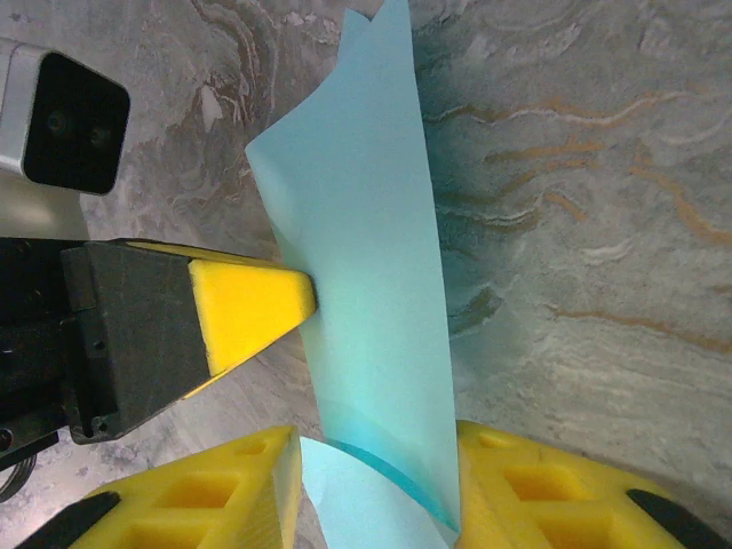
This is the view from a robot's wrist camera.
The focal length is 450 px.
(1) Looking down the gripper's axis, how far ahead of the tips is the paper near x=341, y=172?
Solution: 5.4 centimetres
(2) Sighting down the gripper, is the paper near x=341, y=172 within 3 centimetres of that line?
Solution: no
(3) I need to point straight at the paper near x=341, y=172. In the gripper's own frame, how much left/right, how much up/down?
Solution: 0.8 centimetres to the left and 4.5 centimetres up
